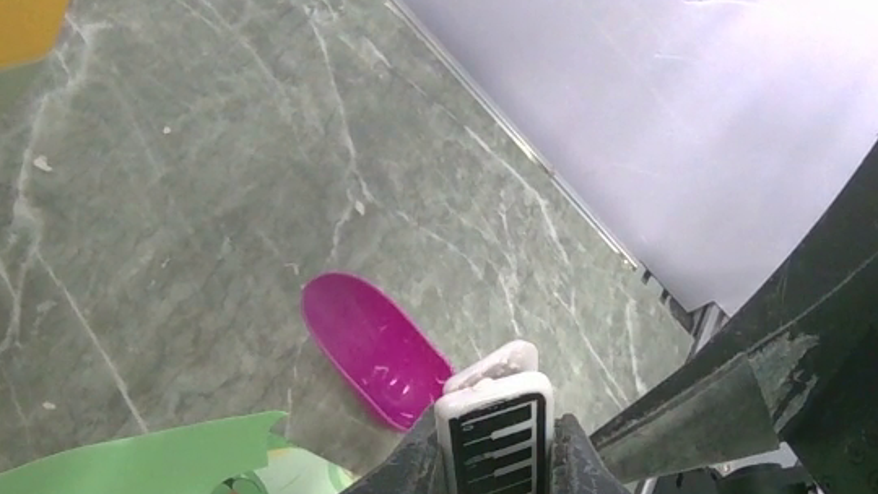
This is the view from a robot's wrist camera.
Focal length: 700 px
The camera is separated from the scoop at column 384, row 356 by 44.4 centimeters.
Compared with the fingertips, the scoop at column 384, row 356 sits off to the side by 9.3 centimeters left.
